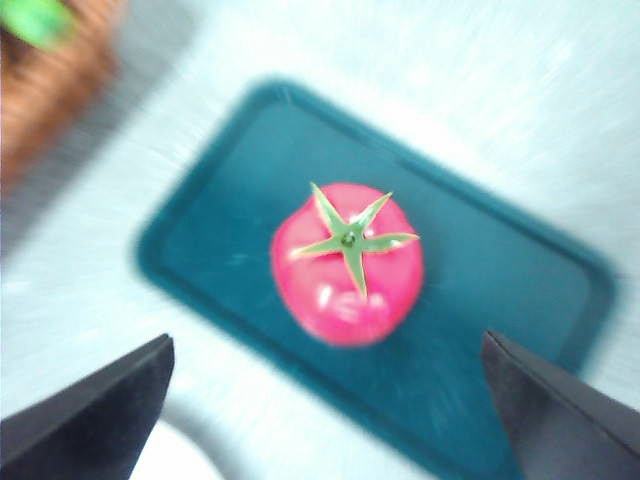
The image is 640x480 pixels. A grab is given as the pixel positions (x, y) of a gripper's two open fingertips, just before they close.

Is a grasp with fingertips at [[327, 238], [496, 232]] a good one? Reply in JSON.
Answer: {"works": false, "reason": "finger_hits_object"}

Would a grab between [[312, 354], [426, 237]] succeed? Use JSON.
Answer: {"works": true}

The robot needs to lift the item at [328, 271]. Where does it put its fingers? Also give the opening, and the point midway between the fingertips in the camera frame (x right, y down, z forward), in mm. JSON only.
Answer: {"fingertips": [[263, 263], [432, 271]], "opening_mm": 90, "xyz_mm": [10, 15, 239]}

